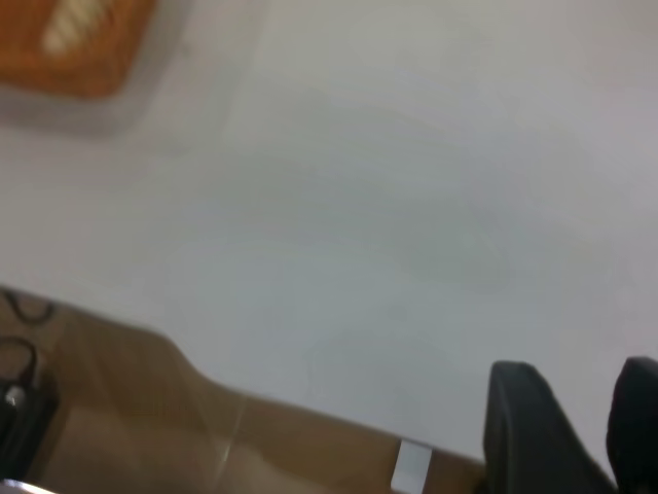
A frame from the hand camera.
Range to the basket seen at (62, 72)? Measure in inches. Around 17.4 inches.
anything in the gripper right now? nothing visible between the fingers
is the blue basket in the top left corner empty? The basket there is orange-brown, not blue, and it has something pale in it.
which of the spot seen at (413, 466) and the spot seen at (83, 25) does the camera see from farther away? The spot seen at (83, 25).
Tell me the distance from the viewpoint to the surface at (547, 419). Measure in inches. Around 4.0 inches.
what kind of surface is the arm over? It's over a plain white tabletop, with a brown tiled floor visible below its edge.
